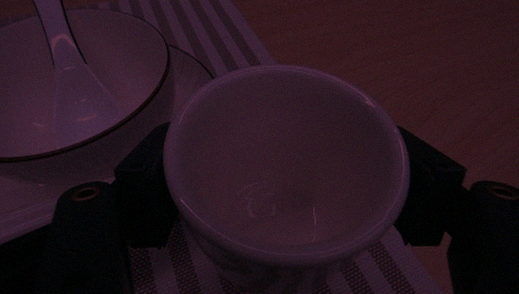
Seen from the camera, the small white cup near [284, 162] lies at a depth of 4.9 in.
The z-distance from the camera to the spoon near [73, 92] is 6.6 in.
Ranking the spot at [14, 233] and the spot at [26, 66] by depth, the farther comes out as the spot at [26, 66].
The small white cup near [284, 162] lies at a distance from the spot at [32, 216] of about 5.0 in.
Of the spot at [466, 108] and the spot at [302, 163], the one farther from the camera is the spot at [466, 108].
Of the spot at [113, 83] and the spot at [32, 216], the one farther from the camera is the spot at [113, 83].
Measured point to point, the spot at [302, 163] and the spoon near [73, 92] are 5.9 in apart.
